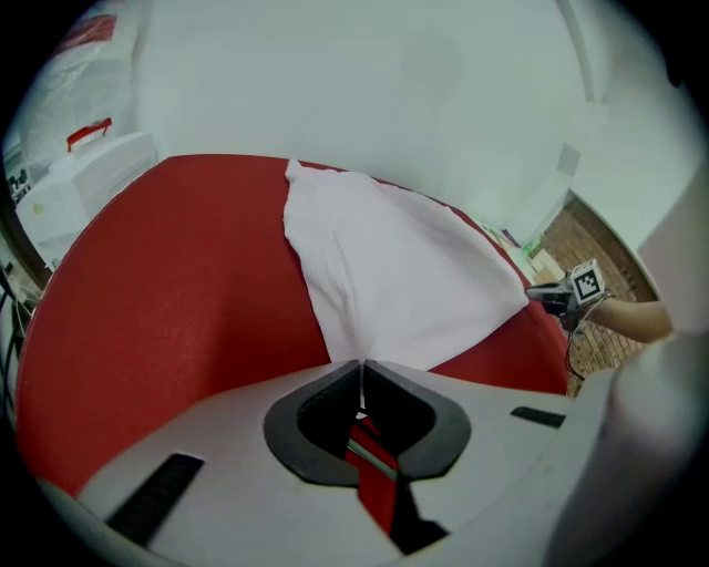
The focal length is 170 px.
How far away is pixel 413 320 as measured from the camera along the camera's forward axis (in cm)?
15.7

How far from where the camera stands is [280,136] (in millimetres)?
341

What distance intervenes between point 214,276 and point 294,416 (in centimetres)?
13.7

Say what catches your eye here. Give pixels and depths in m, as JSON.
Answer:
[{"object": "cloth", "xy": [399, 277], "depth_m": 0.185}]

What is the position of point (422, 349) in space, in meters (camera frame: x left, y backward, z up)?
(-0.061, -0.146, -0.064)

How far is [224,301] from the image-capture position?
0.11 meters

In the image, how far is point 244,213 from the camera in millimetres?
185

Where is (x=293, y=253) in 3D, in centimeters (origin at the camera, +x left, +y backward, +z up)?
(6.8, -16.8, 3.0)

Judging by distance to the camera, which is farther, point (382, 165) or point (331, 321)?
point (382, 165)

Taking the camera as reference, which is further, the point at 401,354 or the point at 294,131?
the point at 294,131

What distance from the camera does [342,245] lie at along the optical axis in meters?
0.19

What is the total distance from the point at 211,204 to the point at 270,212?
89 millimetres

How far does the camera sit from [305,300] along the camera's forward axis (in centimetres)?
14.2

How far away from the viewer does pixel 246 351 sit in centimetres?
9.8

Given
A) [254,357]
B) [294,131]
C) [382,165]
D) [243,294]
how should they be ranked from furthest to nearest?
[382,165], [294,131], [243,294], [254,357]

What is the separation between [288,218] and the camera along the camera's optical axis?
19.4 cm

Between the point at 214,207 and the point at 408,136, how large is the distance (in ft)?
1.90

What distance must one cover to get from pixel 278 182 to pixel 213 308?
26.9 centimetres
